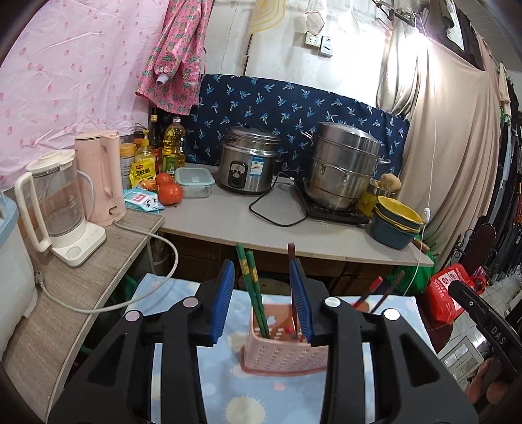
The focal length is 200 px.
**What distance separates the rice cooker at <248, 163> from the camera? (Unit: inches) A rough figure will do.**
30

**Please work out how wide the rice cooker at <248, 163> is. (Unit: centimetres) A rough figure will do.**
22

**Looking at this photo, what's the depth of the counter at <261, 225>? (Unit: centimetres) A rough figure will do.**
64

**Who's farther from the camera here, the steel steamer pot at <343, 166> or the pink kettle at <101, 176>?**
steel steamer pot

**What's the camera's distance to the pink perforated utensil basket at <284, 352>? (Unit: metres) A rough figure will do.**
0.21

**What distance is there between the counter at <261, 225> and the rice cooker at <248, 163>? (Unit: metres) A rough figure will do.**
0.26

